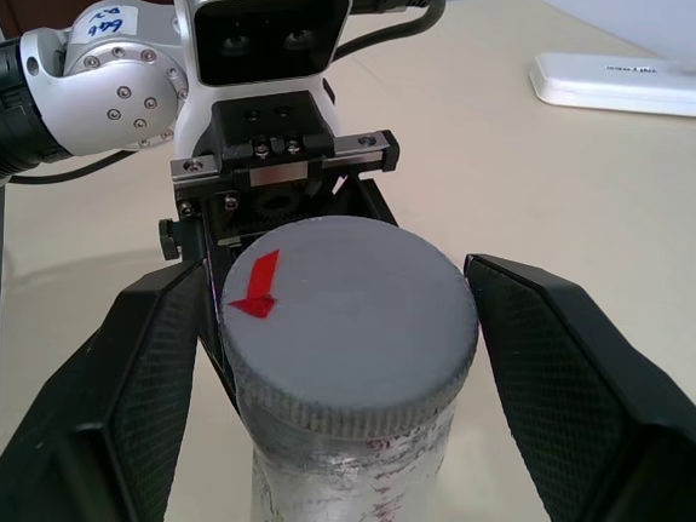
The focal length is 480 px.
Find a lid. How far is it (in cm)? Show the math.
Pixel: (346, 310)
Edge pixels: (222, 327), (477, 327)
Size in the image = 477 − 222 = 255 px
Physical size ≈ 4.6 cm
Depth = focal length × physical size / size in the image = 480 × 4.6 / 255 = 8.7 cm
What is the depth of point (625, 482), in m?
0.058
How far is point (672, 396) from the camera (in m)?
0.058
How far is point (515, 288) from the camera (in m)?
0.085
